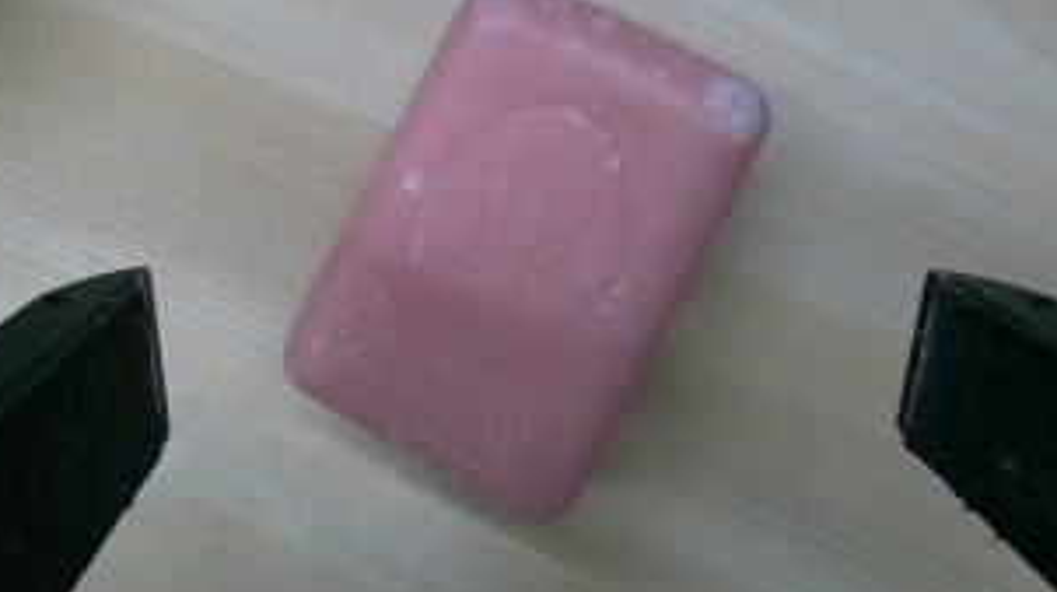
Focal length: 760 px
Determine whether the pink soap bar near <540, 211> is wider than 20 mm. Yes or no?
yes
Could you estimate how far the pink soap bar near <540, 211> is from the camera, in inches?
around 4.5 in
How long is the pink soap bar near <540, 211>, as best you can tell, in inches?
around 2.9 in
